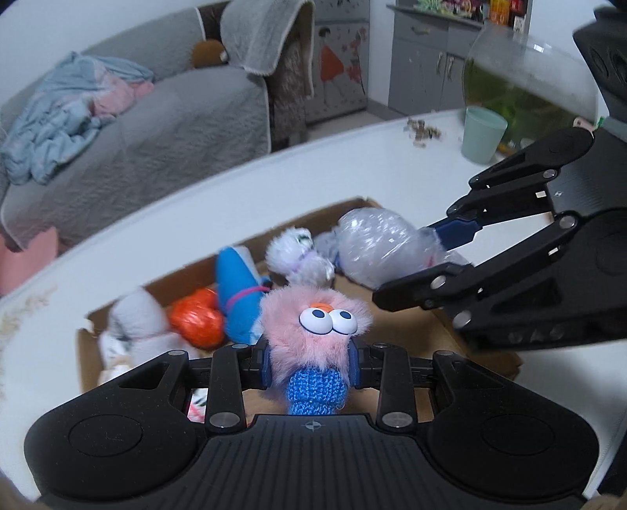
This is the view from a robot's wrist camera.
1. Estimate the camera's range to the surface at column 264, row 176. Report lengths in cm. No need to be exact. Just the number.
41
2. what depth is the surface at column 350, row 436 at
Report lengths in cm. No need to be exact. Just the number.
5
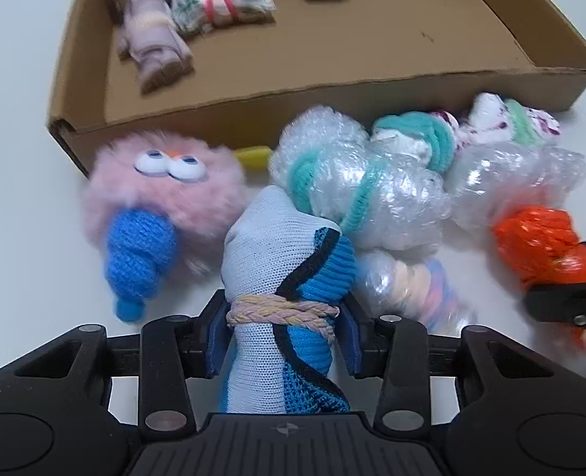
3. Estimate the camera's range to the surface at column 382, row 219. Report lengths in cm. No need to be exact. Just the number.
15
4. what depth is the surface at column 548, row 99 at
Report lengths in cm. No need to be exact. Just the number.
21
